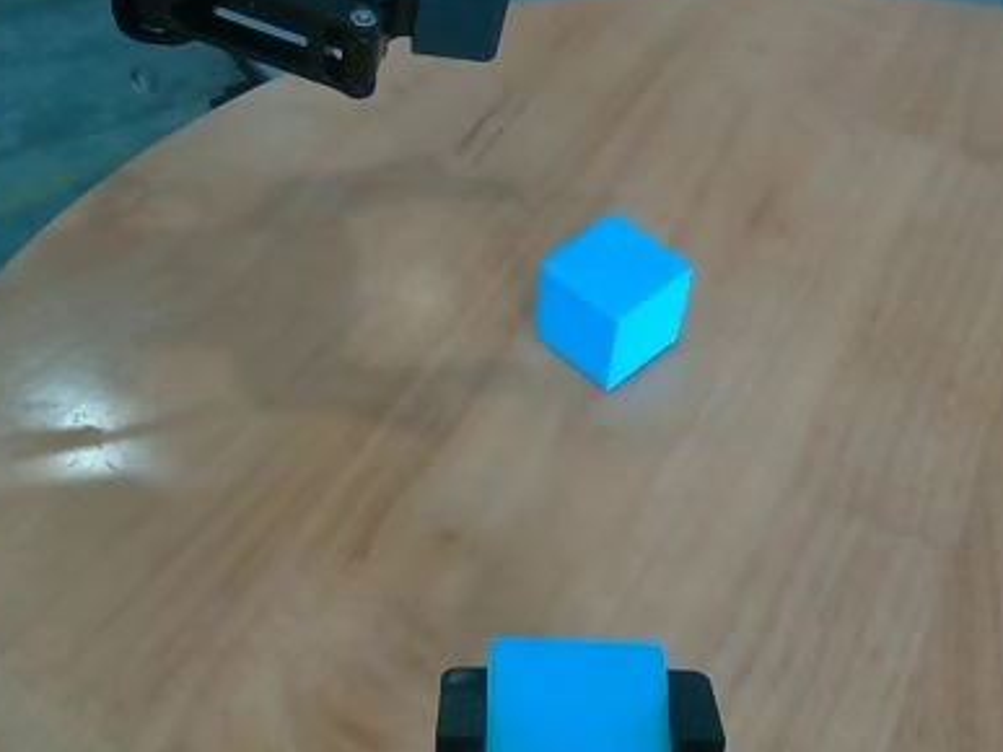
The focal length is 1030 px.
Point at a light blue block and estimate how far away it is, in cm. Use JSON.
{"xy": [615, 289], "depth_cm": 27.6}
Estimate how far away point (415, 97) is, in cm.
37.3
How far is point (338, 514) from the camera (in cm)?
26.7
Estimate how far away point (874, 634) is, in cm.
25.1
